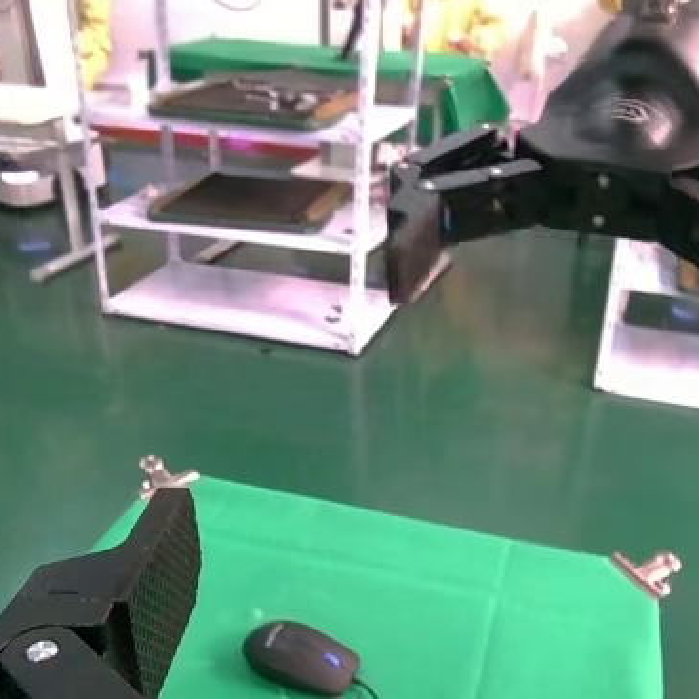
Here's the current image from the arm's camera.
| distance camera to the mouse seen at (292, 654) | 70 cm |
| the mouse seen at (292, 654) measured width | 5 cm |
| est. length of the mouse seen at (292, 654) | 10 cm |
